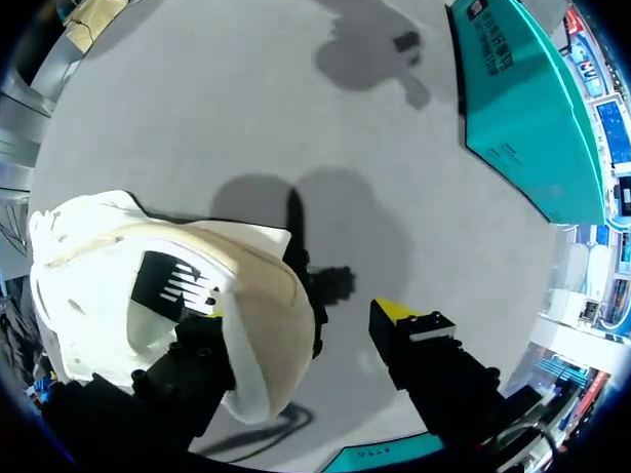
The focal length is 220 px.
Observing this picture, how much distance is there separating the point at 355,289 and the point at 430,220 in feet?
0.307

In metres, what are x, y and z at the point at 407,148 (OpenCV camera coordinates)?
(0.084, -0.079, 0.173)

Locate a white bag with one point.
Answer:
(116, 284)

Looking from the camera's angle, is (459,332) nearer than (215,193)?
No

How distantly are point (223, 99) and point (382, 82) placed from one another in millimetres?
151

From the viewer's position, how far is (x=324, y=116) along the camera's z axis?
0.531 feet

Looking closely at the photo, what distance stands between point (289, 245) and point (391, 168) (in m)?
0.107

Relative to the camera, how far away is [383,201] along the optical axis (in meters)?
0.173

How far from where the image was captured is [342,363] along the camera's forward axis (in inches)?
7.01

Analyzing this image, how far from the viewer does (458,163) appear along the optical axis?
0.182 metres

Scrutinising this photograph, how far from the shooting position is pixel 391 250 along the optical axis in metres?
0.177

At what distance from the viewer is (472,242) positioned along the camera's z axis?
190mm

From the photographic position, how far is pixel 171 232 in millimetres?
80

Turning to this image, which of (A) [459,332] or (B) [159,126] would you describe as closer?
(B) [159,126]

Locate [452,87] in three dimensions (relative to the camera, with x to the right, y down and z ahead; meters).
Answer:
(0.168, -0.177, 0.178)

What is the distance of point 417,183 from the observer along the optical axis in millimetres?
176

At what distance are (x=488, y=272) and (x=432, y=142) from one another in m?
0.167

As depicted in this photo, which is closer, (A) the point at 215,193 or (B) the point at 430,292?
(A) the point at 215,193
